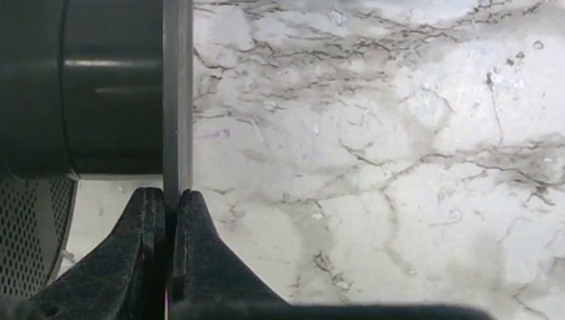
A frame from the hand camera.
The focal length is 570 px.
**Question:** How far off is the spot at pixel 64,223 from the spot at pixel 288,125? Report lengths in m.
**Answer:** about 0.169 meters

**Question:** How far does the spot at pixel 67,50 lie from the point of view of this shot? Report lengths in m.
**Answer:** about 0.164 meters

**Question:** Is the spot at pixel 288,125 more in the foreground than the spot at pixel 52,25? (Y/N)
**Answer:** N

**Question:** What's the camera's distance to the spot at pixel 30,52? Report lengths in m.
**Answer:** about 0.162 meters

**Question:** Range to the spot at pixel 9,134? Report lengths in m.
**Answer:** about 0.168 meters

